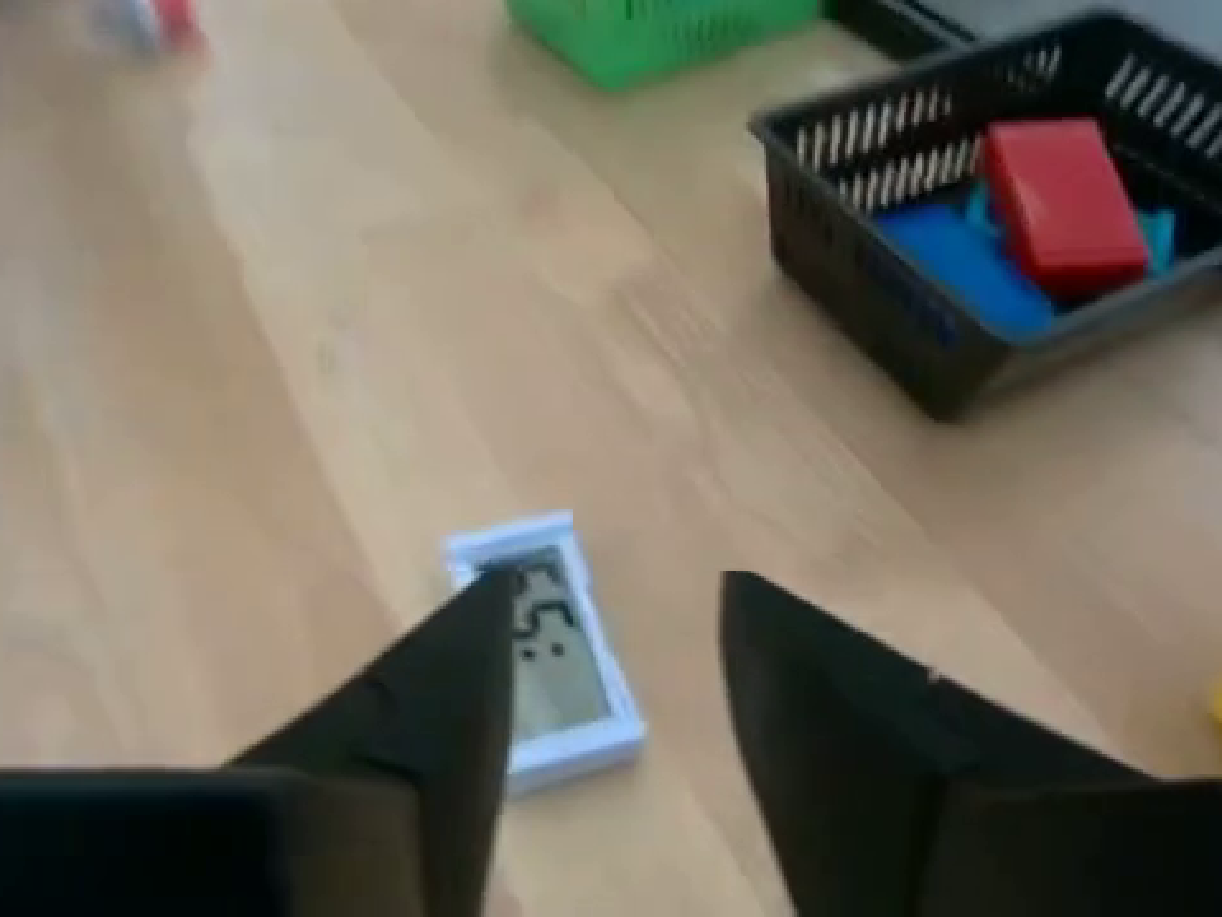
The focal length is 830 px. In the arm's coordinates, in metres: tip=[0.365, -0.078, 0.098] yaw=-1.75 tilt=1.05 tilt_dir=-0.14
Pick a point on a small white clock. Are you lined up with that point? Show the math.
Small white clock: pixel (579, 727)
Where the gripper would land if it went straight down: (615, 828)
Offset right in the picture ≈ -0.007 m
Offset up in the picture ≈ 0.017 m
Picture right, in the arm's axes = (cos(yaw), sin(yaw)) = (cos(-1.75), sin(-1.75)) = (-0.178, -0.984)
Picture up, in the arm's axes = (-sin(yaw), cos(yaw)) = (0.984, -0.178)
Move = offset right × picture right + offset up × picture up = -0.007 × (-0.178, -0.984) + 0.017 × (0.984, -0.178) = (0.018, 0.004) m
Target = tip + move = (0.365, -0.078) + (0.018, 0.004) = (0.383, -0.074) m
Distance to move = √(0.018² + 0.004²) = 0.018 m
Lined up (within 0.02 m)? 0.018 < 0.02, so yes
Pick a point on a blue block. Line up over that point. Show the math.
Blue block: pixel (948, 245)
Where the gripper would land if it went straight down: (615, 828)
Offset right in the picture ≈ 0.121 m
Offset up in the picture ≈ 0.173 m
Picture right, in the arm's axes = (cos(yaw), sin(yaw)) = (cos(-1.75), sin(-1.75)) = (-0.178, -0.984)
Picture up, in the arm's axes = (-sin(yaw), cos(yaw)) = (0.984, -0.178)
Move = offset right × picture right + offset up × picture up = 0.121 × (-0.178, -0.984) + 0.173 × (0.984, -0.178) = (0.149, -0.150) m
Target = tip + move = (0.365, -0.078) + (0.149, -0.150) = (0.514, -0.228) m
Distance to move = √(0.149² + (-0.150)²) = 0.211 m
Lined up to begin with (within 0.02 m)? 0.211 ≥ 0.02, so no
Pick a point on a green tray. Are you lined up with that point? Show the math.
Green tray: pixel (625, 39)
Where the gripper would land if it went straight down: (615, 828)
Offset right in the picture ≈ 0.023 m
Offset up in the picture ≈ 0.306 m
Picture right, in the arm's axes = (cos(yaw), sin(yaw)) = (cos(-1.75), sin(-1.75)) = (-0.178, -0.984)
Picture up, in the arm's axes = (-sin(yaw), cos(yaw)) = (0.984, -0.178)
Move = offset right × picture right + offset up × picture up = 0.023 × (-0.178, -0.984) + 0.306 × (0.984, -0.178) = (0.297, -0.077) m
Target = tip + move = (0.365, -0.078) + (0.297, -0.077) = (0.662, -0.155) m
Distance to move = √(0.297² + (-0.077)²) = 0.307 m
Lined up (within 0.02 m)? 0.307 ≥ 0.02, so no
